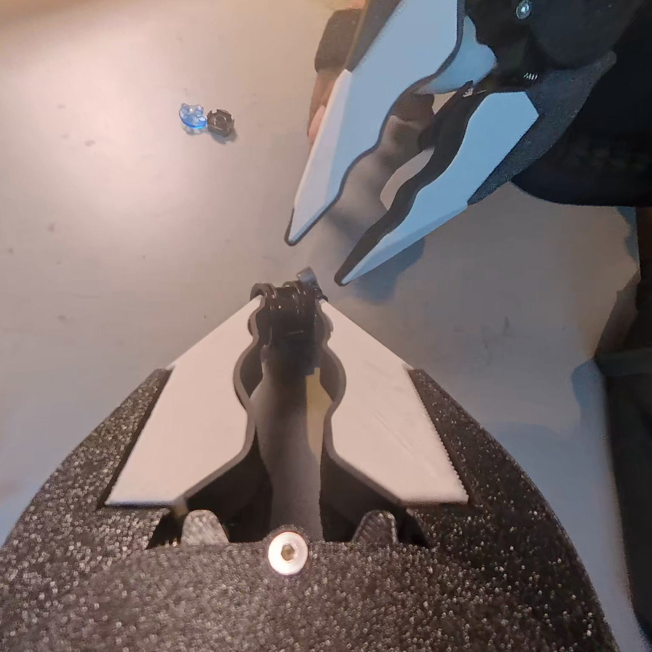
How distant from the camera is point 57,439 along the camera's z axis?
125 millimetres

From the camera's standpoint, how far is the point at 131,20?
0.211m

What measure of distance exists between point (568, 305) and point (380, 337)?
0.456ft

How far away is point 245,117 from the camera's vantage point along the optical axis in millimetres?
211

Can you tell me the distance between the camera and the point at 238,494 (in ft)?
0.224

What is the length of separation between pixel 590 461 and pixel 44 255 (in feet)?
0.984

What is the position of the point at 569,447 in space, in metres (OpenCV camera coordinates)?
(0.133, 0.068, 0.198)

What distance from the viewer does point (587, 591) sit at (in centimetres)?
5.4

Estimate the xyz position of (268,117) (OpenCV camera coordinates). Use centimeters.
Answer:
(-3.7, -13.0, 21.7)

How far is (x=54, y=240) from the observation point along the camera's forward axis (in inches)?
5.93

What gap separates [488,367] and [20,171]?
26.4 centimetres

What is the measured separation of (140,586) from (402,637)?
0.119 feet

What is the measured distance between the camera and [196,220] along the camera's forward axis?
177mm

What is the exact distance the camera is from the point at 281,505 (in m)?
0.142

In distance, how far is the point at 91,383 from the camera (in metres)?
0.135

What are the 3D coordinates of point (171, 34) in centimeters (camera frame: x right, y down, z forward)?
(-10.0, -18.6, 21.7)

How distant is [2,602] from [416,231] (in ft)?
0.537
